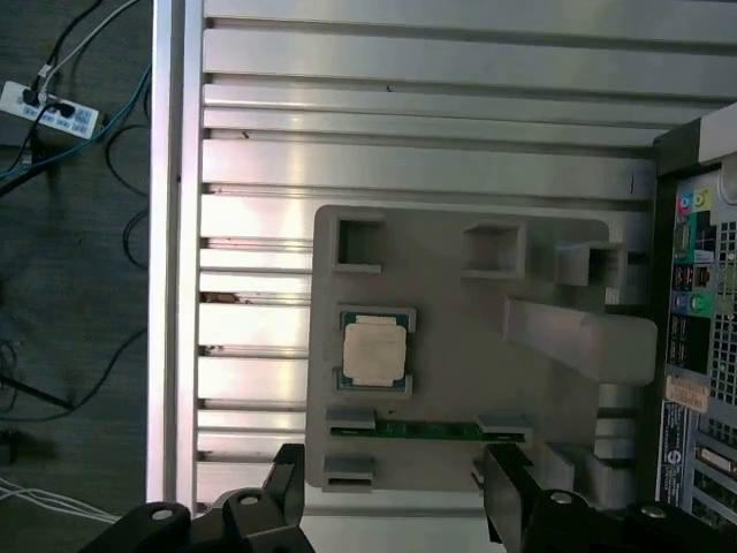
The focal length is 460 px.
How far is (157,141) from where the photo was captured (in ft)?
1.07

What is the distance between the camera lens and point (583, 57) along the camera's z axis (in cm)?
33.3

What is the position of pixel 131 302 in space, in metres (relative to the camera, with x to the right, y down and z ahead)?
(-0.582, 0.048, 1.126)

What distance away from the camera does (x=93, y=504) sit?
1.17m

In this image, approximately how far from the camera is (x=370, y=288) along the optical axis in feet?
1.08

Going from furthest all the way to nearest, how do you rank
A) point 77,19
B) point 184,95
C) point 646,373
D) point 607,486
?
point 77,19
point 184,95
point 607,486
point 646,373

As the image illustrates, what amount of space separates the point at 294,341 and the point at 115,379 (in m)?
1.00

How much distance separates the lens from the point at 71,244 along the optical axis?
111.8 cm

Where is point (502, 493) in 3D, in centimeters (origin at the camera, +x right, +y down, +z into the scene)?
(3.9, 6.0, 13.0)

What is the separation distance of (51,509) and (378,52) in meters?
1.40

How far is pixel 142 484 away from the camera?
1157mm

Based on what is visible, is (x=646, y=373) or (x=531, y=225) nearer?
(x=646, y=373)

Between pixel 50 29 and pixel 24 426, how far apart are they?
0.99 m

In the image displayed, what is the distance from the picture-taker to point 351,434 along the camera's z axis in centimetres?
31.0

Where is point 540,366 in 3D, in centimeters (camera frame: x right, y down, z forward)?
(12.9, 6.2, 33.7)

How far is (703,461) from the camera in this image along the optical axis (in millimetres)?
310

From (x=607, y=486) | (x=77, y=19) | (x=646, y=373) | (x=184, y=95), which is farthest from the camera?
(x=77, y=19)

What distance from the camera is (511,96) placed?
13.20 inches

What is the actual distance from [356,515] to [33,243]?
1155mm

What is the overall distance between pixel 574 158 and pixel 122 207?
3.564 ft

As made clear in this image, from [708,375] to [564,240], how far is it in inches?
4.90

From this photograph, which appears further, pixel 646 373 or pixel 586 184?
pixel 586 184

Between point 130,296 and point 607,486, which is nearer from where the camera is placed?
point 607,486
